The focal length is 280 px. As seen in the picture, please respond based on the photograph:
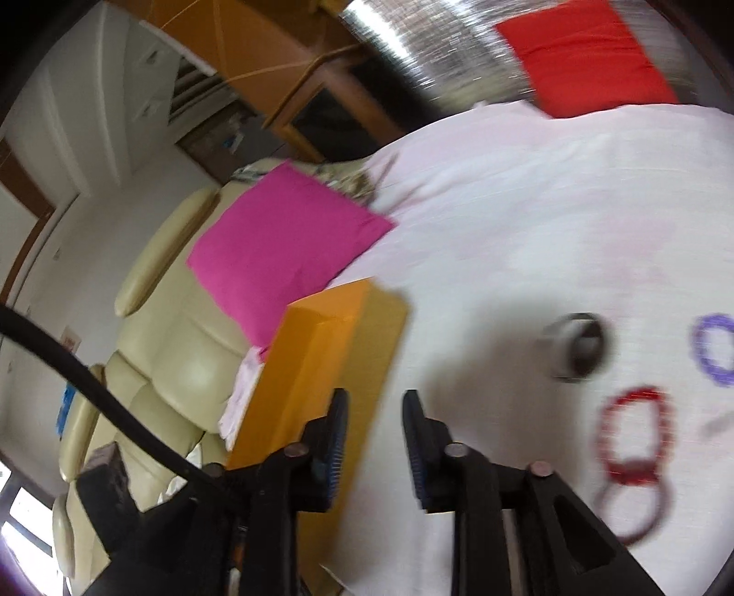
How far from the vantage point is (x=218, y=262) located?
54.7 cm

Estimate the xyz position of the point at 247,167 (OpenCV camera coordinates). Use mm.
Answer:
(-473, -596, 879)

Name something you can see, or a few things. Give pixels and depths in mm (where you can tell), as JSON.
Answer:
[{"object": "dark ring", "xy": [576, 353]}, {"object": "white sheet", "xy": [528, 220], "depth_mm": 274}, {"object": "red bracelet", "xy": [636, 443]}, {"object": "purple bracelet", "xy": [716, 351]}, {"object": "darker red hoop", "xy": [636, 514]}]

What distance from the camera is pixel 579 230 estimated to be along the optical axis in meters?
0.21

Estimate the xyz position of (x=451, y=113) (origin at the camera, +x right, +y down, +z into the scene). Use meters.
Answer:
(0.280, -0.737, 0.761)

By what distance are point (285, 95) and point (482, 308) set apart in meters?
0.99

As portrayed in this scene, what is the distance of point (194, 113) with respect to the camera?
2906 mm

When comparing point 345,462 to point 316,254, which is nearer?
point 345,462

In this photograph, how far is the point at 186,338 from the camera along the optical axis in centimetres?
60.6

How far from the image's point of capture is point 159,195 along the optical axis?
298.3cm

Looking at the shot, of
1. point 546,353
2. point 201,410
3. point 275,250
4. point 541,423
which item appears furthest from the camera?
point 201,410

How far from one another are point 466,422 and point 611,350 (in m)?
0.12

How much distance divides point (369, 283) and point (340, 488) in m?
0.20

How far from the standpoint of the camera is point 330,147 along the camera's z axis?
0.91 metres

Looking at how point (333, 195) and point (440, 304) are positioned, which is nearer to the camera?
point (440, 304)

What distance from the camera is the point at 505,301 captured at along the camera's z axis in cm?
24.1

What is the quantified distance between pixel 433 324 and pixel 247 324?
401mm

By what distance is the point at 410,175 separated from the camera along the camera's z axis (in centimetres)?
53.7
